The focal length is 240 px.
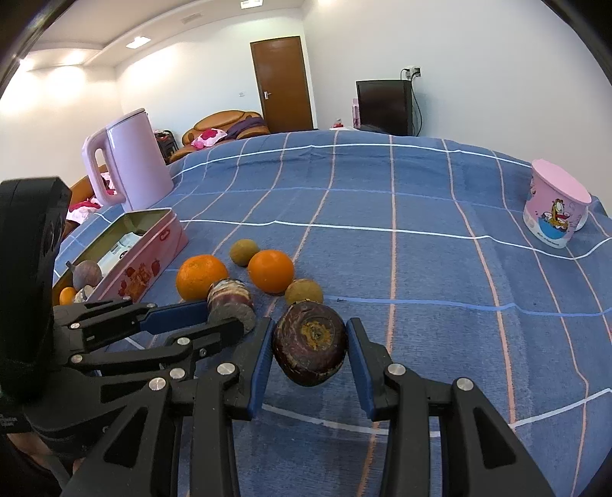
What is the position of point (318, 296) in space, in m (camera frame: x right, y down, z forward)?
(0.007, 0.022, 0.156)

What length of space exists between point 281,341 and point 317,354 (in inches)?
0.66

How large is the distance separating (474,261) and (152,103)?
4.774m

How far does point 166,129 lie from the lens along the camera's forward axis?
310.6 cm

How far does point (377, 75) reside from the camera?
1.482 meters

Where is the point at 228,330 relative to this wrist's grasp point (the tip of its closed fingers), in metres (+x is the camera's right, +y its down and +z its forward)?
(-0.051, 0.005, 0.006)

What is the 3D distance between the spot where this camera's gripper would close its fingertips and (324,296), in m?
0.050

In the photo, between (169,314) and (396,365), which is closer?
(396,365)

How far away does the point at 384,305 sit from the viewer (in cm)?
16.1

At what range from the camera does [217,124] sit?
3017 mm

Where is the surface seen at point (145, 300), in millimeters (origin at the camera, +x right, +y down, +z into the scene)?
(-168, 38, 198)

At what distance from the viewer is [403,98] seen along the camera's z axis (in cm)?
112.1

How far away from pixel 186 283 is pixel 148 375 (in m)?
0.101

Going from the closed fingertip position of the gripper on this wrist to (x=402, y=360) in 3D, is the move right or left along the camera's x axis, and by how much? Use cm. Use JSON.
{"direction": "right", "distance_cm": 5.6}

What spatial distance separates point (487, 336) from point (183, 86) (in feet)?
15.165

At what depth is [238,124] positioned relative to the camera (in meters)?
2.952

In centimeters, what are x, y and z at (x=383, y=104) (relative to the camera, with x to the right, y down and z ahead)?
(54.5, -115.3, 136.7)

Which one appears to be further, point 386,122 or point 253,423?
point 386,122

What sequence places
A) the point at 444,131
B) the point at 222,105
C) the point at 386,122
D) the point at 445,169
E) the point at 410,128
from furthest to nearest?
the point at 222,105
the point at 386,122
the point at 410,128
the point at 444,131
the point at 445,169

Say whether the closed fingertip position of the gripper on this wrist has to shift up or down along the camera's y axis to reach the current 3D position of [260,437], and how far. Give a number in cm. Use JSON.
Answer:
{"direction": "down", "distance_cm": 6.1}

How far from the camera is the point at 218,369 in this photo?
0.242ft

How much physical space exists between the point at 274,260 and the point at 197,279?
0.062 meters

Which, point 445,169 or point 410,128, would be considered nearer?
point 445,169

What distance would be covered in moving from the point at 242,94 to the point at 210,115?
671 millimetres

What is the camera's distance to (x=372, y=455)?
0.088 metres

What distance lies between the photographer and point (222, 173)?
0.400 metres

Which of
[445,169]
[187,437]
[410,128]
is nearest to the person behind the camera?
[187,437]
